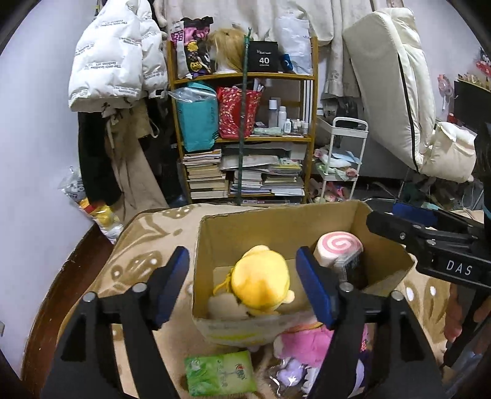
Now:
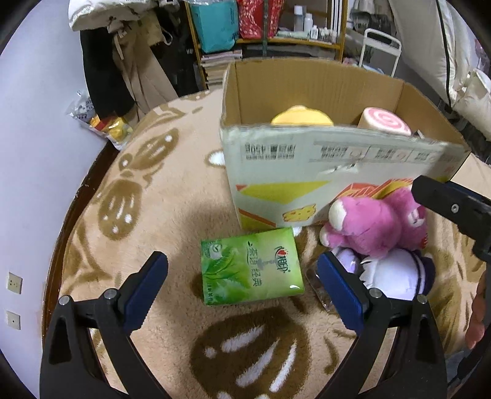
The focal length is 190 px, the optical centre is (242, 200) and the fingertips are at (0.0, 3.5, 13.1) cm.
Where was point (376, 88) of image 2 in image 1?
[331, 215]
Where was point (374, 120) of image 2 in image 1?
[327, 251]
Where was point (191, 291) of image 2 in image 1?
[179, 385]
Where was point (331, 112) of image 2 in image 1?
[289, 244]
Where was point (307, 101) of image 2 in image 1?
[268, 236]
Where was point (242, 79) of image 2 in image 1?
[213, 231]
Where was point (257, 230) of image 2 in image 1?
[224, 350]
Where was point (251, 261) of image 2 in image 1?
[220, 372]
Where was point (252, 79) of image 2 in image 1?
[221, 229]
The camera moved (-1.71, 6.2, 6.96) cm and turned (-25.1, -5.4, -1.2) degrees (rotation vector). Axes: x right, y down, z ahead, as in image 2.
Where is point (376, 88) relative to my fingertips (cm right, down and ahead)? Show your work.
In image 1: (331, 215)
Lens distortion: too large to triangulate
Estimated depth ~ 16.9 cm
Right of the camera ~ 17.7 cm
Down from the camera ~ -14.7 cm
From the fingertips = (right, down, depth) - fingertips = (17.7, -14.7, 16.9) - (0.0, 3.5, 13.1) = (17.7, -18.2, 3.8) cm
If I closed now, would that point be between the fingertips? no
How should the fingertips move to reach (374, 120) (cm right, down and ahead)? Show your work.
In image 1: (327, 251)
Lens distortion: too large to triangulate
Estimated depth ~ 17.3 cm
Right of the camera ~ 16.0 cm
Down from the camera ~ -9.6 cm
From the fingertips = (right, down, depth) - fingertips = (16.0, -9.6, 17.3) - (0.0, 3.5, 13.1) = (16.0, -13.1, 4.2) cm
If I closed now, would that point be between the fingertips? no
